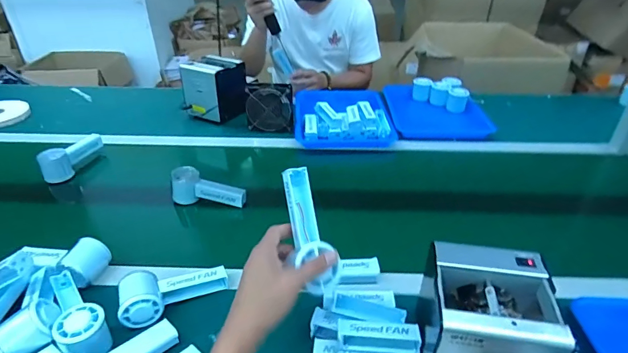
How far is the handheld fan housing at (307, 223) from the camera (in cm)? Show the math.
Edge pixels: (283, 171), (327, 292)
Actual size ≈ 15.9 cm
Apparent size = sqrt((327 - 283)^2 + (292 - 171)^2) = 129 px
Focal length ≈ 390 px
Distance from the camera = focal length * actual size / apparent size = 390 * 15.9 / 129 = 48.1 cm
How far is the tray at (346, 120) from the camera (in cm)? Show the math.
Edge pixels: (294, 131), (396, 132)
Actual size ≈ 28.2 cm
Apparent size = sqrt((396 - 294)^2 + (132 - 131)^2) = 102 px
Distance from the camera = focal length * actual size / apparent size = 390 * 28.2 / 102 = 107.8 cm
